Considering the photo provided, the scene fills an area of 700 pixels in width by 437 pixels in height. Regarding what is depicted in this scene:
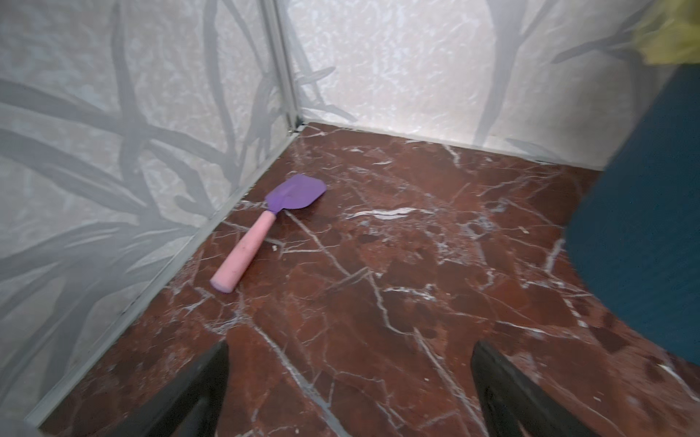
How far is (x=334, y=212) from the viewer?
35.5 centimetres

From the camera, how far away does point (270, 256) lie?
31.1 centimetres

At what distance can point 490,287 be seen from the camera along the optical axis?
271mm

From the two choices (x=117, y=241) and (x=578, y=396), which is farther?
(x=117, y=241)

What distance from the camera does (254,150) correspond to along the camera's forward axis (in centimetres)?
49.1

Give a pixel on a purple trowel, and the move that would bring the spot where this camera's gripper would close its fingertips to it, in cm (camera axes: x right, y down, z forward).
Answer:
(265, 230), offset (-10.4, -3.5, 21.6)

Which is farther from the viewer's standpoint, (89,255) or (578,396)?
(89,255)

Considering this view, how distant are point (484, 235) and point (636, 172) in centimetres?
14.1

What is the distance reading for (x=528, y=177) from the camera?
0.380 meters

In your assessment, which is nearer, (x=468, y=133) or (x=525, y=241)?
(x=525, y=241)

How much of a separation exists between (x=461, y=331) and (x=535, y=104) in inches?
14.42

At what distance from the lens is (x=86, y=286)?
0.940 feet

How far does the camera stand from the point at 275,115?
0.526 m

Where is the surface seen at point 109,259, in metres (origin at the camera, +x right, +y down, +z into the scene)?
(-0.294, 0.049, 0.302)

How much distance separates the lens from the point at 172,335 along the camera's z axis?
256 mm

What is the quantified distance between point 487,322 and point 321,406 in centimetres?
17.7

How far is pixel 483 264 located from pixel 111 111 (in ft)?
1.493

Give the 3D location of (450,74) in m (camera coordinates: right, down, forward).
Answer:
(0.169, -0.224, 0.409)
